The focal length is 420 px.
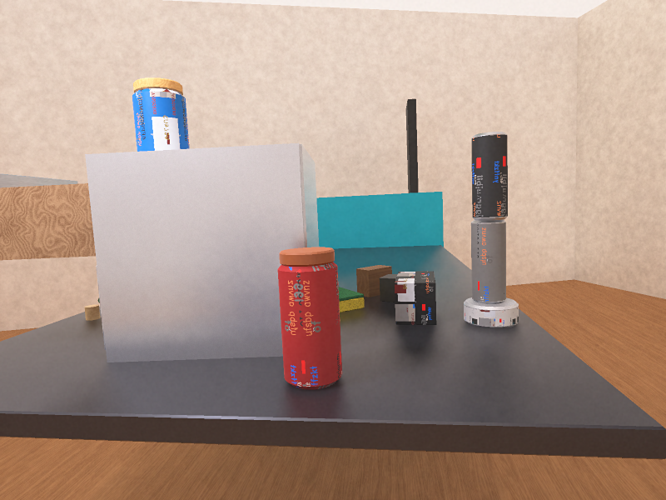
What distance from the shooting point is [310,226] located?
0.623 metres

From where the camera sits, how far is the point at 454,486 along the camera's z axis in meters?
1.243

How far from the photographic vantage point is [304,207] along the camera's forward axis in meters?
0.561

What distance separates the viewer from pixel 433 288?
684 millimetres

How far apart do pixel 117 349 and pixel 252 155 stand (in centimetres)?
32.9

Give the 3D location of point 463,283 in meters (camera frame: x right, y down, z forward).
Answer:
(0.318, 0.082, 1.022)

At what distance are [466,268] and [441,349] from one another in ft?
2.355

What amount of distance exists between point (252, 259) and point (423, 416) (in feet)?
0.965

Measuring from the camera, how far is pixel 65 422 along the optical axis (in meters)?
0.440

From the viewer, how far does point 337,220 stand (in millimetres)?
2004

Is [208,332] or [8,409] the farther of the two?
[208,332]

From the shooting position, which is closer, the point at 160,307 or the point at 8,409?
the point at 8,409

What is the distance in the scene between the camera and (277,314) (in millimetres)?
571

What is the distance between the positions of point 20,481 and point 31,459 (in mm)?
132

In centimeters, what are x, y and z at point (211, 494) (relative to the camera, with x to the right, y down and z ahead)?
(-36.4, 73.4, 125.7)

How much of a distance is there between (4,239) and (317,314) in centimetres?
47.5

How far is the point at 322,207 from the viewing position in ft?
6.583

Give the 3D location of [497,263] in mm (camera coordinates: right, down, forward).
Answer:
(259, 22, 659)

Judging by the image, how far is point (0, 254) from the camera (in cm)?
59.3

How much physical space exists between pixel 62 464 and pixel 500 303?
1.574 m
